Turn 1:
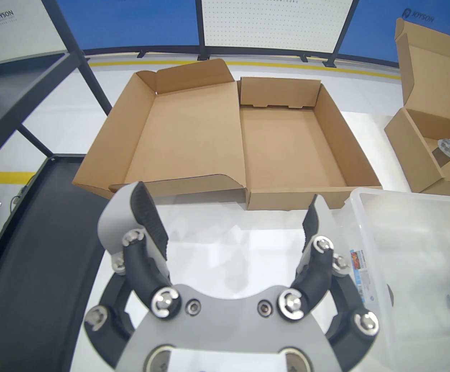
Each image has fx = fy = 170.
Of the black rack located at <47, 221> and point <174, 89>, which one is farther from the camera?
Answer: point <174, 89>
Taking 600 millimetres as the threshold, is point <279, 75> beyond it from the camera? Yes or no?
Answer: yes
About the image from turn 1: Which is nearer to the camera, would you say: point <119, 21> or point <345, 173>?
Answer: point <345, 173>
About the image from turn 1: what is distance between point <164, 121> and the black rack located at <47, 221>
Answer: 298 millimetres
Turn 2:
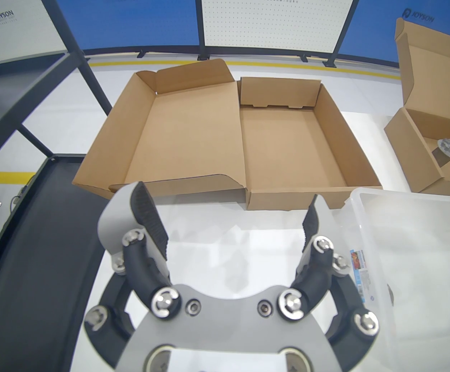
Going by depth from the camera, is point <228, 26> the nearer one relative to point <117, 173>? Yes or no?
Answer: no
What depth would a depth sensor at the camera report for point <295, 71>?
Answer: 1464 millimetres
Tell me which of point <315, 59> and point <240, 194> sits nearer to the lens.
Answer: point <240, 194>
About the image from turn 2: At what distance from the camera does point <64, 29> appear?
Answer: 277 millimetres
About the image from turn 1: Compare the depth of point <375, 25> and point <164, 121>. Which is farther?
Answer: point <375, 25>
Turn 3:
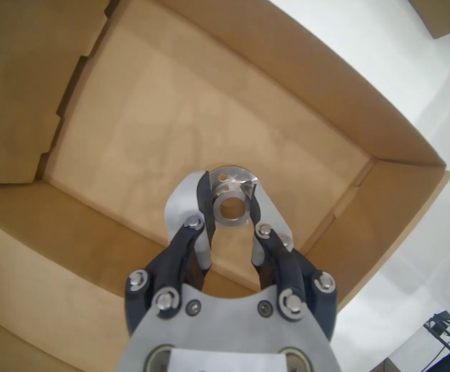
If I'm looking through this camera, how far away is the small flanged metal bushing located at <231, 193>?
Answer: 139 millimetres
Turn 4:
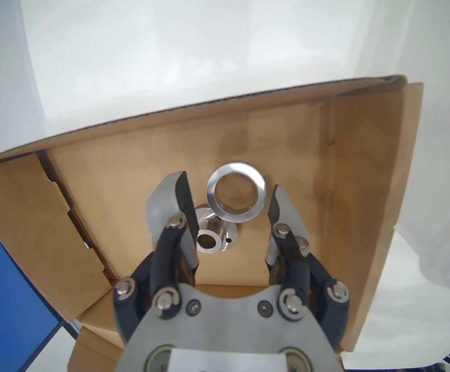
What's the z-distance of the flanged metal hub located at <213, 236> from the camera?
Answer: 154 millimetres
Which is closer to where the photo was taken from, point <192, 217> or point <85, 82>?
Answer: point <192, 217>
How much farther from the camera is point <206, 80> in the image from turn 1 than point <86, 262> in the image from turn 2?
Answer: 132 millimetres
